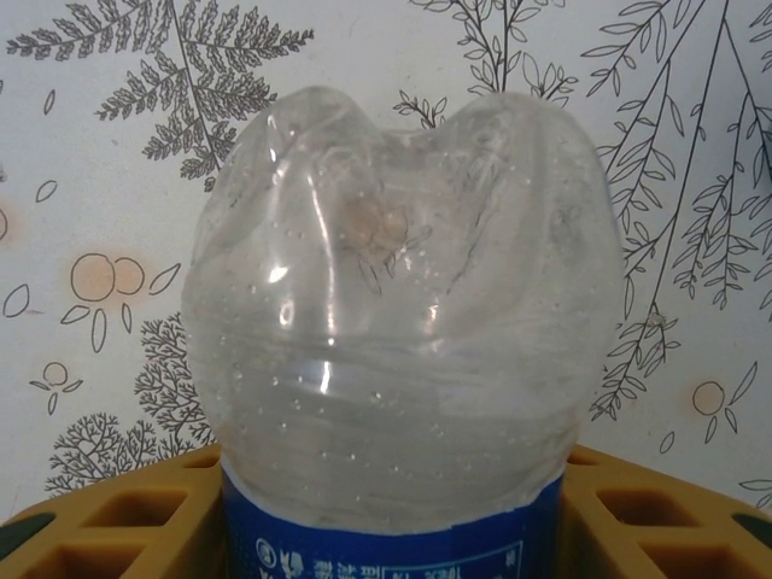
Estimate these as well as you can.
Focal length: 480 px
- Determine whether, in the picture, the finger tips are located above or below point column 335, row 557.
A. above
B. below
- A
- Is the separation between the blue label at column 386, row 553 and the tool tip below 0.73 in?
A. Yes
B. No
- B
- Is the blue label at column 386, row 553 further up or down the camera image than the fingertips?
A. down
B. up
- A
